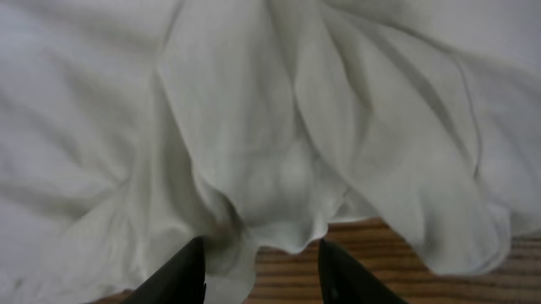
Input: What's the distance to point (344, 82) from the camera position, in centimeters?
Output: approximately 9.6 cm
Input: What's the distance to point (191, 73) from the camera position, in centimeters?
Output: approximately 10.4 cm
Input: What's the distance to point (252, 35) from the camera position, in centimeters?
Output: approximately 9.5 cm
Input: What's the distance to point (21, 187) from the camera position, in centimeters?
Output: approximately 15.8 cm
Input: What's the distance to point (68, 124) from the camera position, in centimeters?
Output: approximately 13.5 cm
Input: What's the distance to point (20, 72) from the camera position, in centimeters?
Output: approximately 13.2 cm
